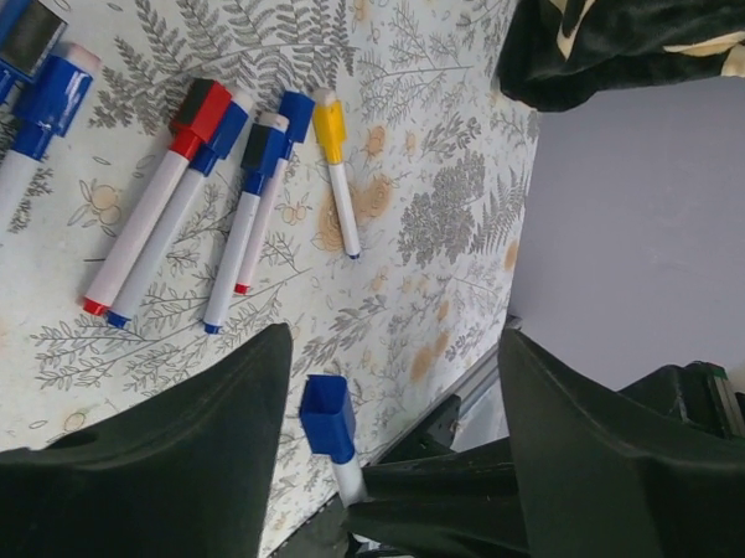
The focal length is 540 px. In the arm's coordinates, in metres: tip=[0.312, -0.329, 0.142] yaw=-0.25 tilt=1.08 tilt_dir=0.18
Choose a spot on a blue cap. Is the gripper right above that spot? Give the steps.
Blue cap: pixel (326, 409)
Spot straight below the gripper: (107, 232)
Offset right in the picture ≈ -0.021 m, ignoring height (the point only appears right of the landing spot because of the viewpoint)
Offset up in the picture ≈ -0.017 m
Picture right, in the arm's axes = (cos(yaw), sin(yaw)) = (cos(-0.25), sin(-0.25)) = (0.969, -0.247)
Picture up, in the arm's axes = (-sin(yaw), cos(yaw)) = (0.247, 0.969)
Move = offset right * picture right + offset up * picture up = -0.021 * (0.969, -0.247) + (-0.017) * (0.247, 0.969) = (-0.025, -0.011) m
Target = tip + move = (0.312, -0.329) + (-0.025, -0.011) = (0.287, -0.340) m
Length of the move = sqrt((-0.025)^2 + (-0.011)^2) = 0.027 m
Lined up (within 0.02 m)? 0.027 >= 0.02, so no
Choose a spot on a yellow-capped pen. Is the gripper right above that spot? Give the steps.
Yellow-capped pen: pixel (330, 129)
Spot straight below the gripper: (107, 232)
Offset right in the picture ≈ 0.124 m
Offset up in the picture ≈ 0.016 m
Picture right, in the arm's axes = (cos(yaw), sin(yaw)) = (cos(-0.25), sin(-0.25)) = (0.969, -0.247)
Picture up, in the arm's axes = (-sin(yaw), cos(yaw)) = (0.247, 0.969)
Move = offset right * picture right + offset up * picture up = 0.124 * (0.969, -0.247) + 0.016 * (0.247, 0.969) = (0.124, -0.015) m
Target = tip + move = (0.312, -0.329) + (0.124, -0.015) = (0.436, -0.344) m
Length of the move = sqrt(0.124^2 + (-0.015)^2) = 0.125 m
Lined up (within 0.02 m)? 0.125 >= 0.02, so no
